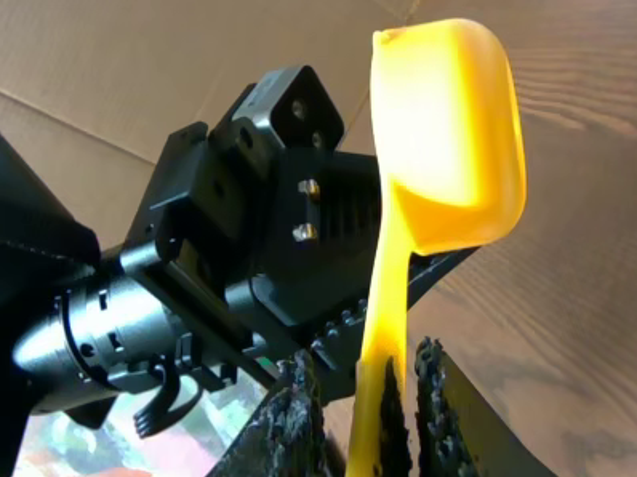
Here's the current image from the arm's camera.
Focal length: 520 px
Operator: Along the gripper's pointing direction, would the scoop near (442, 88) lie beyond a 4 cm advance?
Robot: yep
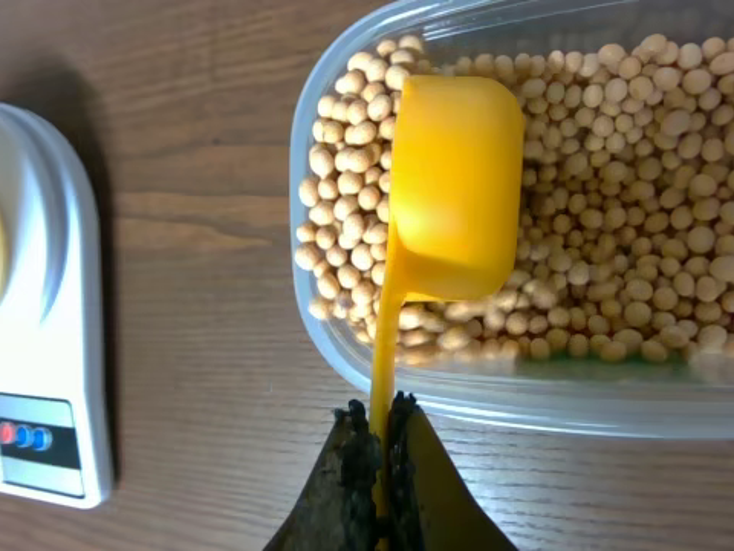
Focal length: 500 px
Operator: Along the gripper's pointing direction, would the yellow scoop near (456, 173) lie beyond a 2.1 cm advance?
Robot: yep
